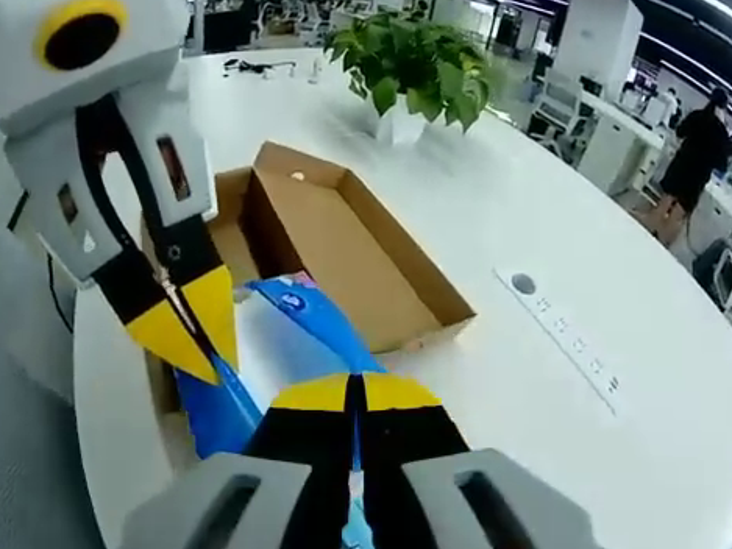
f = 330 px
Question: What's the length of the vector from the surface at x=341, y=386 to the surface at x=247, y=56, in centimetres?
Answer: 160.8 centimetres

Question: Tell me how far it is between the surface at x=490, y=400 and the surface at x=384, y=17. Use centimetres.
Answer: 67.0 centimetres

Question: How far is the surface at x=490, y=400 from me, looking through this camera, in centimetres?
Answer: 32.5 centimetres

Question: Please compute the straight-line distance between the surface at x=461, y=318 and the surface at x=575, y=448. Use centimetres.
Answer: 21.9 centimetres

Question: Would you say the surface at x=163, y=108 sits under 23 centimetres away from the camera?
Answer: Yes

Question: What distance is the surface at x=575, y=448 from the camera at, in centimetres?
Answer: 28.4 centimetres

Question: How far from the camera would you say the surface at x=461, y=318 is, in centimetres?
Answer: 35.3 centimetres

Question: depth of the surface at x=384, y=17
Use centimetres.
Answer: 49.9 centimetres

